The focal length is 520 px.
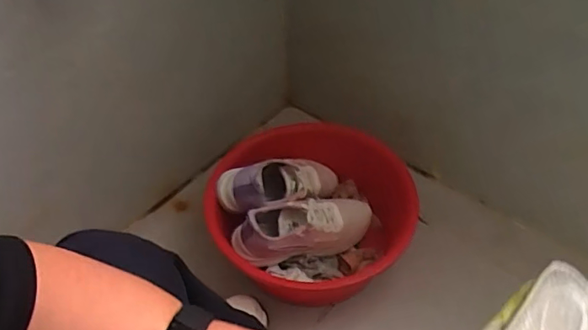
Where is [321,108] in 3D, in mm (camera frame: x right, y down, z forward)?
(61, -126, 1164)

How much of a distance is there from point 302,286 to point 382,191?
253 mm

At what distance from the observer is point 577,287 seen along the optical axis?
0.40 m

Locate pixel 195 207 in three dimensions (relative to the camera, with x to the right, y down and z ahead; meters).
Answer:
(-0.195, 0.084, 1.030)

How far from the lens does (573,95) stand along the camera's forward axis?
0.86 metres

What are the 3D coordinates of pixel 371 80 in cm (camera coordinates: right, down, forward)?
(15.9, -17.4, 107.8)

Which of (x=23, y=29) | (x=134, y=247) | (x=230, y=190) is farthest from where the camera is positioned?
(x=230, y=190)

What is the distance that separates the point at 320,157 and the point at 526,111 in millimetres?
369

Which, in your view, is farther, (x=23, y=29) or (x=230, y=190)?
(x=230, y=190)

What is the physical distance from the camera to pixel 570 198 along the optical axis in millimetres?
942

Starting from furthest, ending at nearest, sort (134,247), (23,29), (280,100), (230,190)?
1. (280,100)
2. (230,190)
3. (23,29)
4. (134,247)

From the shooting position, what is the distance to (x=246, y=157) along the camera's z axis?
979mm

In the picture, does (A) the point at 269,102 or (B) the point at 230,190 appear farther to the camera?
(A) the point at 269,102

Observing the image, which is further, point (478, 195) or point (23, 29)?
point (478, 195)

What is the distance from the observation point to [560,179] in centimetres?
93.8

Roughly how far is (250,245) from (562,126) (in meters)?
0.57

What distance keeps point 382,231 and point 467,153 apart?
0.755ft

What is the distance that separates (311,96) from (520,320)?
0.85 metres

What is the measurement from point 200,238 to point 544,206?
0.65m

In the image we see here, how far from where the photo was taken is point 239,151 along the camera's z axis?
0.98m

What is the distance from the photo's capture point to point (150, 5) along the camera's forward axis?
2.654 feet

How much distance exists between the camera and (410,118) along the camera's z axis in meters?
1.06

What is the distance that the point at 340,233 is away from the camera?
2.835 ft
